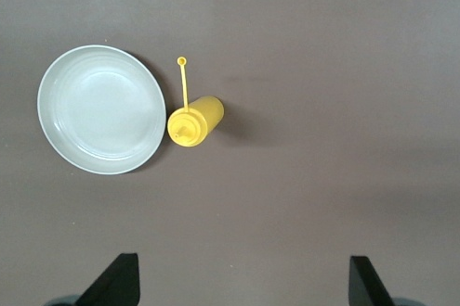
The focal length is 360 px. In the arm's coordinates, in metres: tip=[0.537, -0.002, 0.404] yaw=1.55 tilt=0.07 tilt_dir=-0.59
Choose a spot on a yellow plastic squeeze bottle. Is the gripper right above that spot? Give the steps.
Yellow plastic squeeze bottle: pixel (192, 121)
Spot straight below the gripper: (271, 126)
Error right in the picture ≈ -0.085 m
Error up in the picture ≈ 0.029 m
Picture right, in the arm's axes = (cos(yaw), sin(yaw)) = (cos(1.55), sin(1.55)) = (0.021, 1.000)
Picture up, in the arm's axes = (-sin(yaw), cos(yaw)) = (-1.000, 0.021)
Move = error right · picture right + error up · picture up = -0.085 · (0.021, 1.000) + 0.029 · (-1.000, 0.021) = (-0.031, -0.084) m
Target = tip + move = (0.537, -0.002) + (-0.031, -0.084) = (0.506, -0.086) m
Length of the move = √((-0.031)² + (-0.084)²) = 0.090 m
Lined up (within 0.02 m)? 0.090 ≥ 0.02, so no
